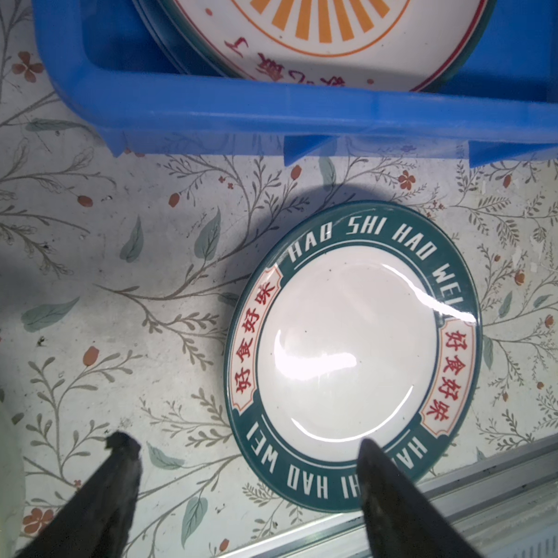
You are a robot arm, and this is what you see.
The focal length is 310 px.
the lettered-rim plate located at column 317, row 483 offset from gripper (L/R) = right: 5.2 cm
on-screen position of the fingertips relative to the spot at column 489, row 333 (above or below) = below
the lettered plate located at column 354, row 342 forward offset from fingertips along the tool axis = 12.4 cm
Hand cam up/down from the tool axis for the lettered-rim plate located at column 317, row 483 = down
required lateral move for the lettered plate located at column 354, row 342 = right
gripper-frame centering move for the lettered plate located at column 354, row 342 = right: 8.2 cm / down: 5.4 cm
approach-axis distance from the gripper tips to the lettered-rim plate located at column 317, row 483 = 7.3 cm
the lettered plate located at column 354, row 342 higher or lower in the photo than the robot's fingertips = higher
